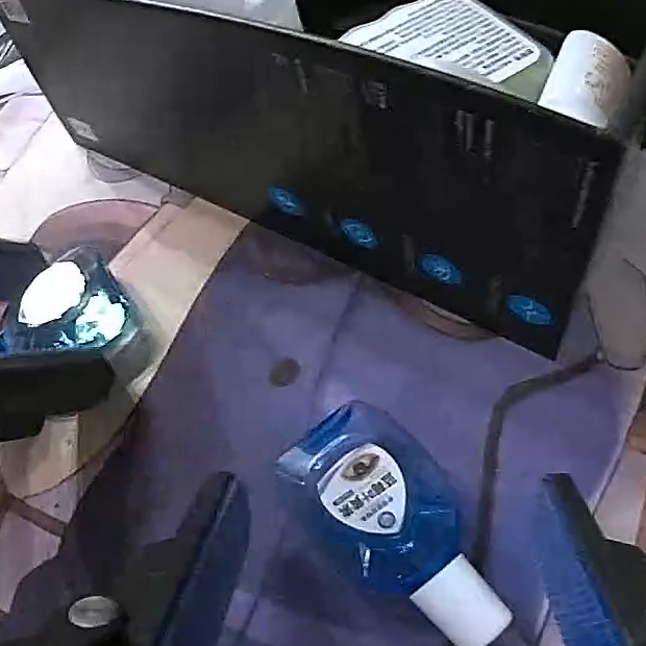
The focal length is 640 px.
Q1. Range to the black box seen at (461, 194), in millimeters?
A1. The camera is 116 mm from the black box seen at (461, 194).

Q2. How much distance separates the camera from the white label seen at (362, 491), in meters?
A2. Around 0.122 m.

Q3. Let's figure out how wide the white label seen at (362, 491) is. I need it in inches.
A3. 0.7 in, roughly.

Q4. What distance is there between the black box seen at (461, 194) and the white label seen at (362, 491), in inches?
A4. Roughly 2.4 in.

